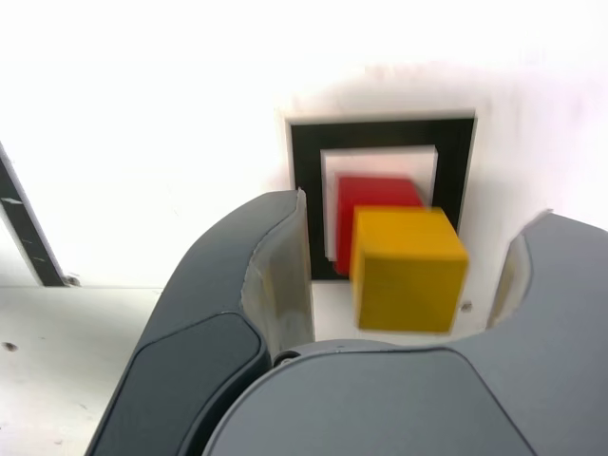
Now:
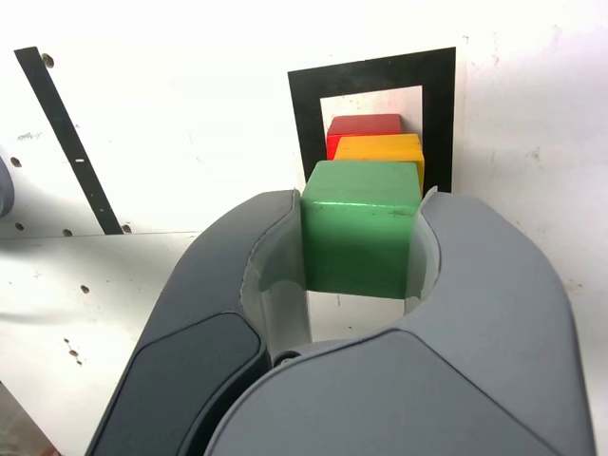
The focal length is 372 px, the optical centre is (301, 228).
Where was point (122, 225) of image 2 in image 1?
[68, 277]
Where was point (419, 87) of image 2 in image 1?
[432, 148]
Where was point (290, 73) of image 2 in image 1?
[289, 121]
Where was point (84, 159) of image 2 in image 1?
[21, 200]
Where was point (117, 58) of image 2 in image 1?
[73, 85]
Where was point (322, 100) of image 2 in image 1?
[323, 151]
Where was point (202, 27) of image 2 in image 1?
[187, 60]
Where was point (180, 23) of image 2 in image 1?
[160, 53]
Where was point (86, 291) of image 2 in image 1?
[13, 349]
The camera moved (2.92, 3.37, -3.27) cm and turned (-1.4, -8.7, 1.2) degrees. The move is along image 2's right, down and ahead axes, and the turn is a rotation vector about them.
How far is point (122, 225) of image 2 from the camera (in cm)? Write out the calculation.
Same point in image 1: (68, 277)
Lens distortion: small
Corrected for the turn = (68, 277) rotated by (1.4, 8.7, -1.2) degrees = (142, 268)
Parallax in y = 268 − 225 = 43 px
Pixels from centre = 268 − 228 = 40 px
Depth = (focal length × move down − pixels from centre × move ahead) / parallax = (372 × 3.37 − 40 × (-3.27)) / 43 = (1253.64 − (-130.8)) / 43 = 1384.44 / 43 = 32.2 cm
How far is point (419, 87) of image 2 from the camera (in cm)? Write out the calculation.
Same point in image 1: (432, 148)
Lens distortion: small
Corrected for the turn = (432, 148) rotated by (1.4, 8.7, -1.2) degrees = (499, 129)
Parallax in x = 499 − 419 = 80 px
Pixels from centre = 499 − 301 = 198 px
Depth = (focal length × move right − pixels from centre × move ahead) / parallax = (372 × 2.92 − 198 × (-3.27)) / 80 = (1086.24 − (-647.46)) / 80 = 1733.7 / 80 = 21.7 cm
